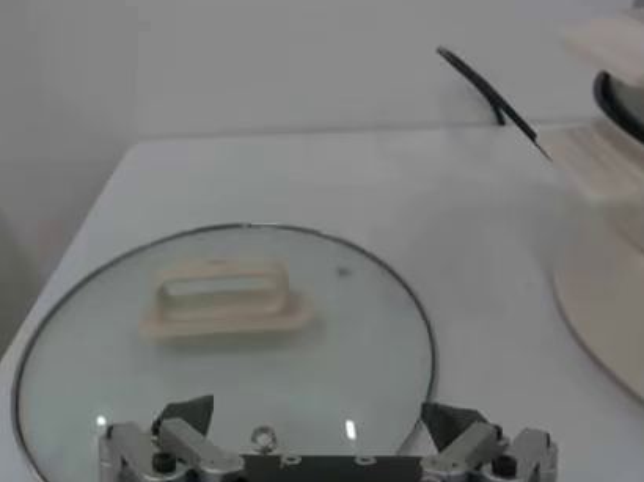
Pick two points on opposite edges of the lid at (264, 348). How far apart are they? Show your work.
Physical size ≈ 28.4 cm
Edges: (13, 407), (423, 311)
Size in pixels = √((423 − 13)² + (407 − 311)²) = 421 px
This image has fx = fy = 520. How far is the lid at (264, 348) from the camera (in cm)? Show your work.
Distance = focal length × physical size ÷ size in pixels = 520 × 28.4 ÷ 421 = 35.1 cm
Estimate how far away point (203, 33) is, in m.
0.55
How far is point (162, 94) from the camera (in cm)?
59.3
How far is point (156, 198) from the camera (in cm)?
51.9
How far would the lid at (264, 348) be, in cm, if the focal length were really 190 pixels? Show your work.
Distance = focal length × physical size ÷ size in pixels = 190 × 28.4 ÷ 421 = 12.8 cm
